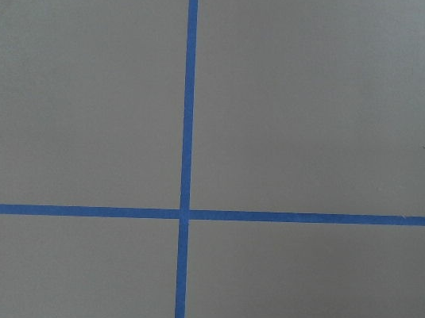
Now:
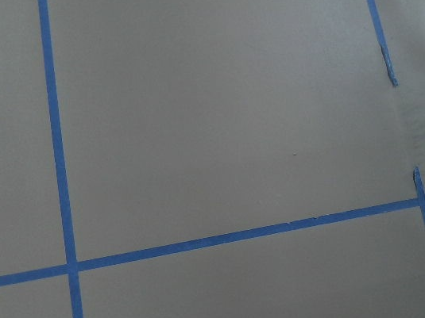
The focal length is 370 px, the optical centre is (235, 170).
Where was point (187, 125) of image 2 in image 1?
[320, 95]
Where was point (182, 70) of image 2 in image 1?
[325, 36]
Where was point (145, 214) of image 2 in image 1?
[262, 177]
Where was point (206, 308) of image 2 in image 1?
[305, 282]
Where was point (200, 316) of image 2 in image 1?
[298, 288]
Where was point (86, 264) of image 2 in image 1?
[197, 213]
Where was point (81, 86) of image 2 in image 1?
[221, 34]
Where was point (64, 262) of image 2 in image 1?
[178, 208]
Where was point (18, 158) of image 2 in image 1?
[150, 95]
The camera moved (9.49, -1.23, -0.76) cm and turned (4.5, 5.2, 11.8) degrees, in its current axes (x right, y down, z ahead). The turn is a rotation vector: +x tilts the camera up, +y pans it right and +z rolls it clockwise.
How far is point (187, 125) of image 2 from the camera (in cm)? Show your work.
In image 1: (320, 95)
Lens distortion: small
With the camera's turn undone = (320, 95) rotated by (-4.5, -5.2, -11.8) degrees = (271, 114)
Parallax in x = 271 − 187 = 84 px
Pixels from centre = 271 − 235 = 36 px
Depth = (focal length × move right − pixels from centre × move ahead) / parallax = (370 × 9.49 − 36 × (-0.76)) / 84 = (3511.3 − (-27.36)) / 84 = 3538.66 / 84 = 42.1 cm
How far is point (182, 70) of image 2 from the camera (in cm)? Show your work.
In image 1: (325, 36)
Lens distortion: small
With the camera's turn undone = (325, 36) rotated by (-4.5, -5.2, -11.8) degrees = (263, 58)
Parallax in x = 263 − 182 = 81 px
Pixels from centre = 263 − 235 = 28 px
Depth = (focal length × move right − pixels from centre × move ahead) / parallax = (370 × 9.49 − 28 × (-0.76)) / 81 = (3511.3 − (-21.28)) / 81 = 3532.58 / 81 = 43.6 cm
